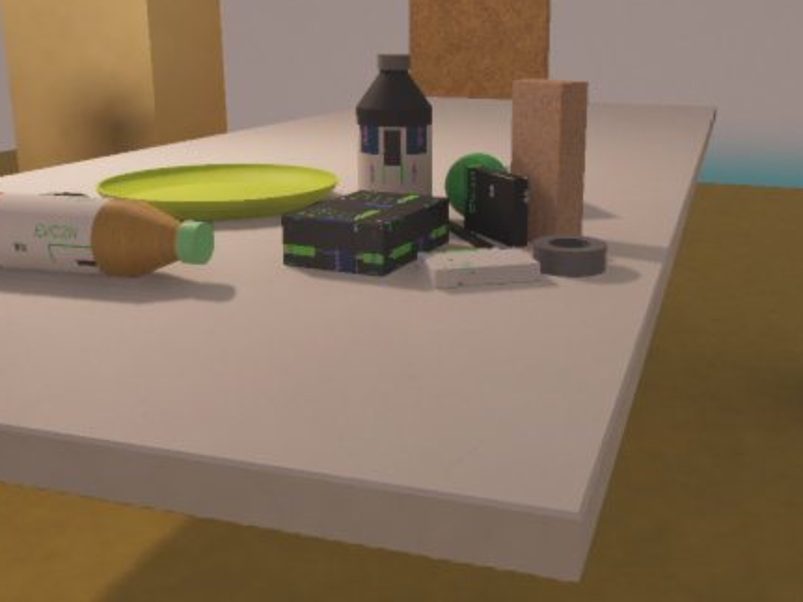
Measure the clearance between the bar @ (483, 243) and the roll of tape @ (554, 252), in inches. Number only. 1.8
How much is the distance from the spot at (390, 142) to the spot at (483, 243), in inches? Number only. 5.2
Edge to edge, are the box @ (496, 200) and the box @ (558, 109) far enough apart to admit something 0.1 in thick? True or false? true
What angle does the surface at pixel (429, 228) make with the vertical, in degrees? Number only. 0
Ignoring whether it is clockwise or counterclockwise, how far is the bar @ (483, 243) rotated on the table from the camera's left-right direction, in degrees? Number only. 73
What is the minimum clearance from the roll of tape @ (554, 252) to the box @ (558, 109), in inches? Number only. 1.4
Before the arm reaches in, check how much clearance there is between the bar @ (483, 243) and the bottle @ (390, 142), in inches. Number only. 0.5
